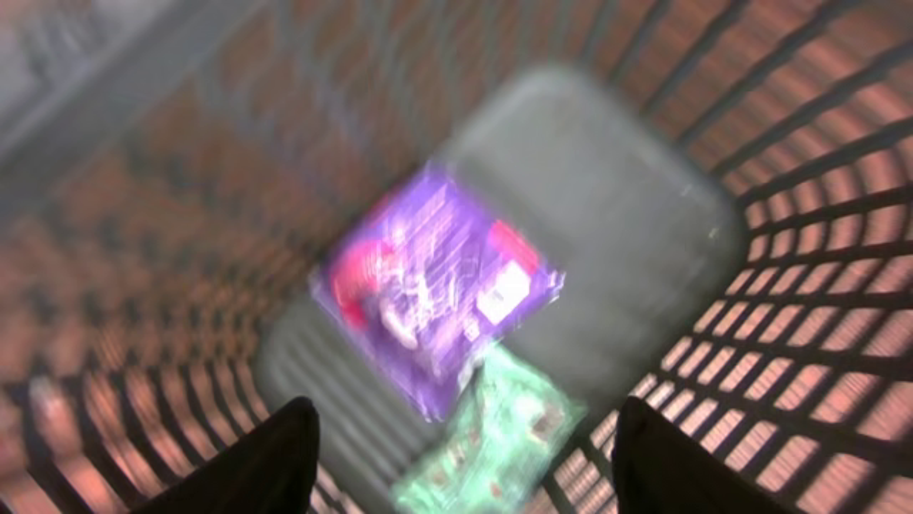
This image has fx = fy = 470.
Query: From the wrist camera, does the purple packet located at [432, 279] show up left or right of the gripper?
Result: left
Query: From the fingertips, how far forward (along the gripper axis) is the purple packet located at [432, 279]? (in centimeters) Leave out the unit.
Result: 22
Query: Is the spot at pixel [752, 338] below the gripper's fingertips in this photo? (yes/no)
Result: no
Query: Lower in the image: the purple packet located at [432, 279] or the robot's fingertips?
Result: the robot's fingertips
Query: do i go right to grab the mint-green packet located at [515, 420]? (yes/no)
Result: yes
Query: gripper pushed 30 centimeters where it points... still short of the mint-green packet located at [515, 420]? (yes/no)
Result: no
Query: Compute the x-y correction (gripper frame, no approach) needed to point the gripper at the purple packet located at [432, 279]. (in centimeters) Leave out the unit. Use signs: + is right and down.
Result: (-2, 9)
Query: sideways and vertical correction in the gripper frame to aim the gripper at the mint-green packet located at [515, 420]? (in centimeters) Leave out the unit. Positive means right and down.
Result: (4, 18)
